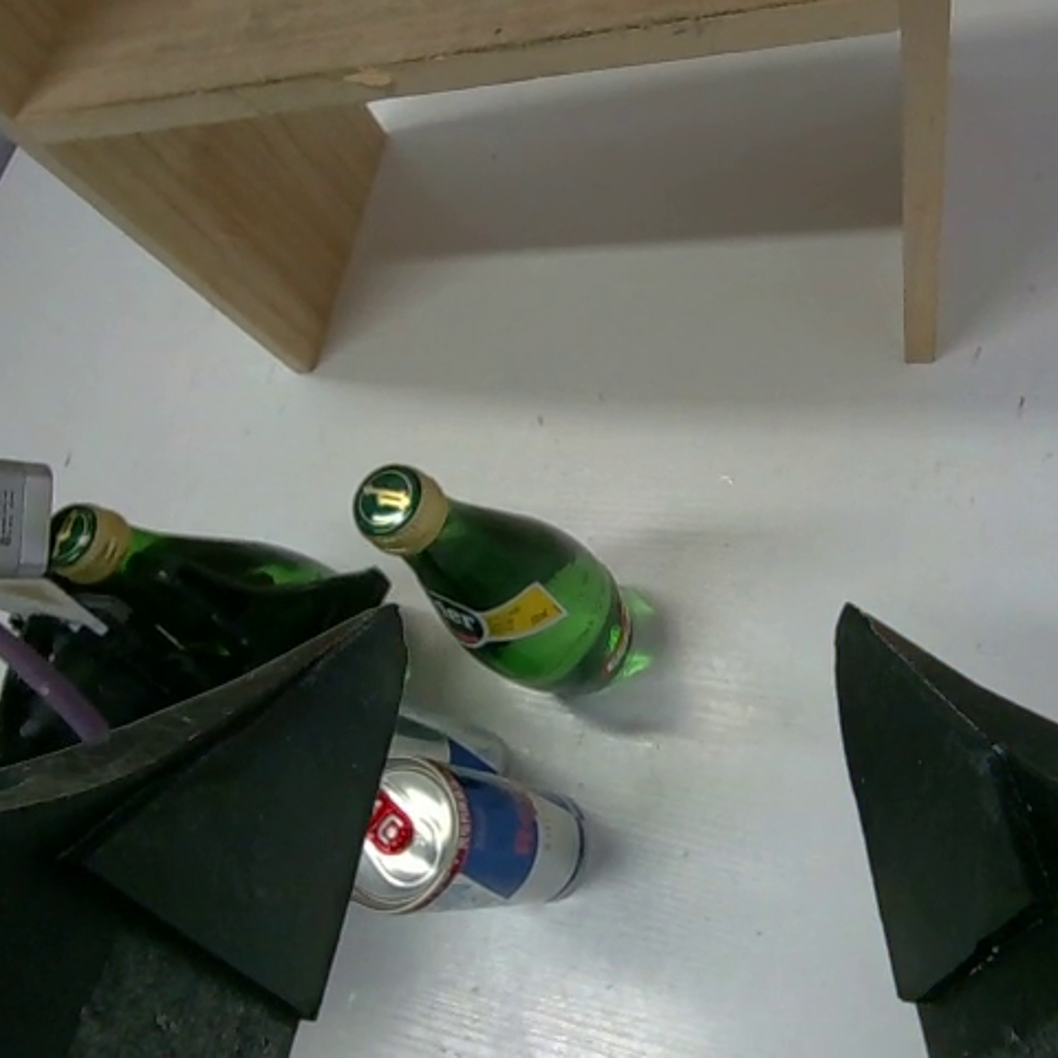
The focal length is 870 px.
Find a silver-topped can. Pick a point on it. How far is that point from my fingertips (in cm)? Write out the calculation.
Where the fingertips would meet: pixel (615, 632), depth: about 14.9 cm
Silver-topped can: pixel (459, 838), depth: about 28.9 cm
Ahead = object depth - fingertip depth = 28.9 - 14.9 = 14.0 cm
Right of the fingertips: about -5.7 cm
Down from the fingertips: about 8.7 cm
Distance = sqrt(ahead^2 + right^2 + down^2) = sqrt(14.0^2 + (-5.7)^2 + 8.7^2) = 17.4 cm
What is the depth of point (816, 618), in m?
0.41
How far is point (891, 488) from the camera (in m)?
0.42
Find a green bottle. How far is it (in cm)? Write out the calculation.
Location: (519, 589)
Edge pixels: (458, 640), (520, 516)
Apparent size = sqrt((520 - 458)^2 + (640 - 516)^2) = 139 px
Real size: about 5.4 cm
Distance = focal length * real size / apparent size = 870 * 5.4 / 139 = 33.8 cm
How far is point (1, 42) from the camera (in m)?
0.37
